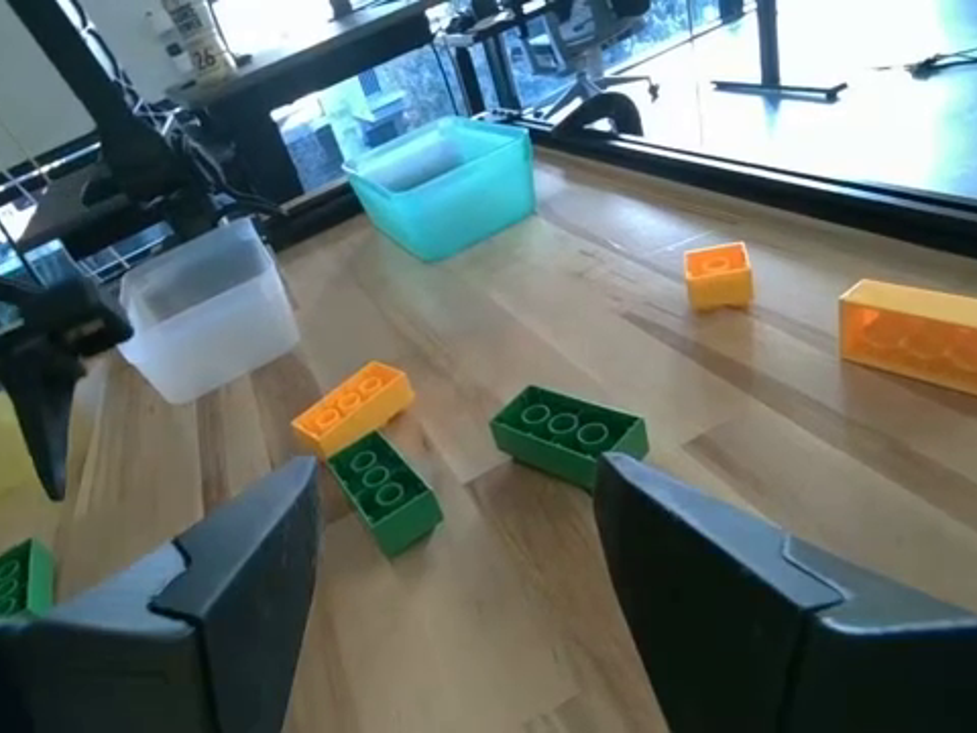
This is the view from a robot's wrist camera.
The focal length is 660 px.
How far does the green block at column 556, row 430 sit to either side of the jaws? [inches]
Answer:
right: 2.3 inches
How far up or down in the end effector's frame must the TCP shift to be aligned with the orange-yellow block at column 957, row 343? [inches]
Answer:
down: 0.9 inches
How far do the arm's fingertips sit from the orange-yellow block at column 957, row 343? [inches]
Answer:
9.9 inches
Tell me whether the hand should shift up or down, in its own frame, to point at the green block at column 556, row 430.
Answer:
down
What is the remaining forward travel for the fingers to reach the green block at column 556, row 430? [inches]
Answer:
6.8 inches
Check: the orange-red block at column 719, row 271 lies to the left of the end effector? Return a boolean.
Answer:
false
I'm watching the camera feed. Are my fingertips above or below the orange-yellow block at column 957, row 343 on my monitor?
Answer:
below
